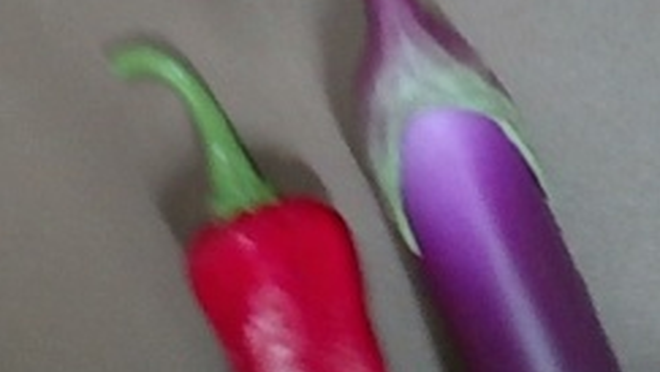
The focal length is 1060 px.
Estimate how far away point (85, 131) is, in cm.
27.1
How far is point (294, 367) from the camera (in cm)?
25.4
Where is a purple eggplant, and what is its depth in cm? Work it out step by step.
Location: (454, 166)
Edges: (422, 269), (552, 215)
Size in the image = √((552 - 422)² + (269 - 215)²) = 141 px
Real size ≈ 3.3 cm
Depth = focal length · real size / size in the image = 1060 · 3.3 / 141 = 24.8 cm
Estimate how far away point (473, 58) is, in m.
0.244
